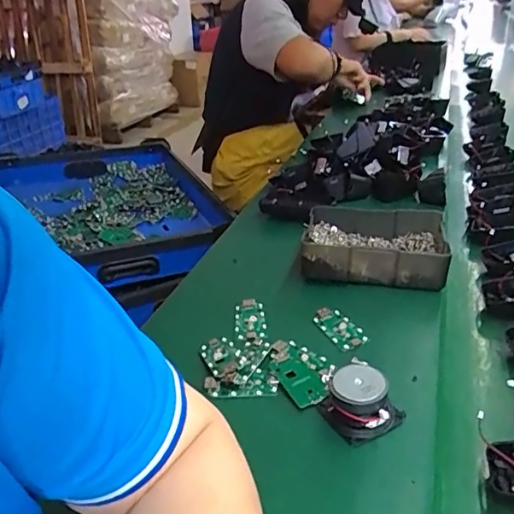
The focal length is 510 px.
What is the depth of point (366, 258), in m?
0.591
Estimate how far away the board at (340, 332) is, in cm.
50.7
